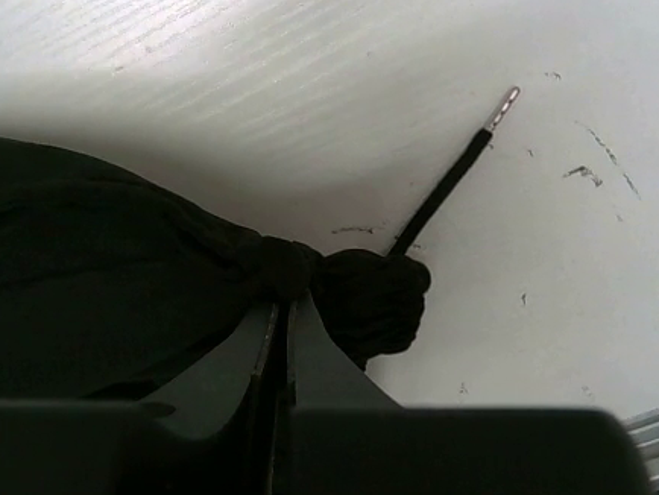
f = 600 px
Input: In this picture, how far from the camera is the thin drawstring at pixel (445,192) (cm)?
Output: Approximately 21.9 cm
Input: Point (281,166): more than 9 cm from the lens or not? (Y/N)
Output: Y
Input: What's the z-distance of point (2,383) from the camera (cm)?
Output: Approximately 22.2 cm
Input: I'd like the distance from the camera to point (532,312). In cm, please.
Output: Approximately 24.6 cm
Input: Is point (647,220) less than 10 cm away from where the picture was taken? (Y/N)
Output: N
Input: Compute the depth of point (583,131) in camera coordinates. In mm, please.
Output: Approximately 212 mm
